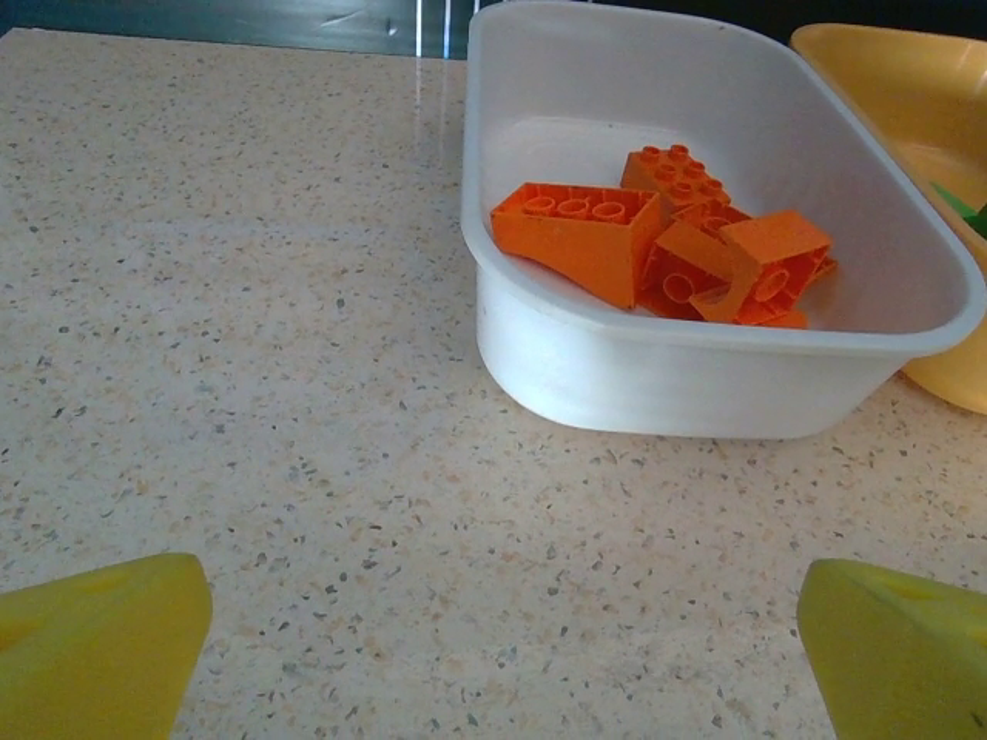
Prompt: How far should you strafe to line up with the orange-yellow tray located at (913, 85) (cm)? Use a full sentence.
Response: The horizontal offset in the image from the tool tip to the orange-yellow tray is 24.2 cm right.

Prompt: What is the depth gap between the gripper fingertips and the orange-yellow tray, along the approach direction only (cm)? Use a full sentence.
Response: In the gripper's forward direction, the gap from the tips to the orange-yellow tray measures 32.7 cm.

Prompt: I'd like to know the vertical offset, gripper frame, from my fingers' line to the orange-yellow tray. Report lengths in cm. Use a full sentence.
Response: In the gripper's own frame, the orange-yellow tray's up/down displacement from the approach line is 6.3 cm up.

